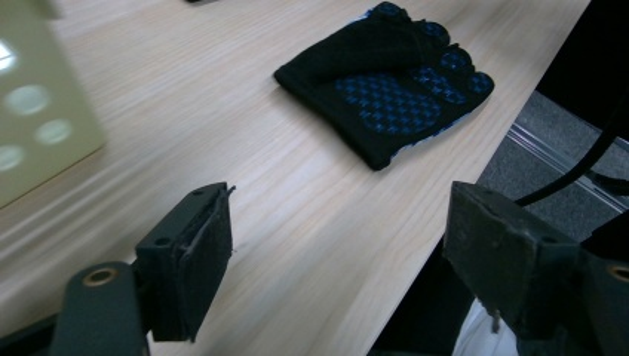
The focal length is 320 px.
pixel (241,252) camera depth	4.7 inches
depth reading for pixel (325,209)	5.3 inches
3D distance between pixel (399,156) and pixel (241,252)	3.4 inches
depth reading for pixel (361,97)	6.2 inches
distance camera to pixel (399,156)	6.2 inches
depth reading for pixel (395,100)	6.4 inches
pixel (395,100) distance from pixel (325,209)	2.7 inches
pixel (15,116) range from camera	3.6 inches
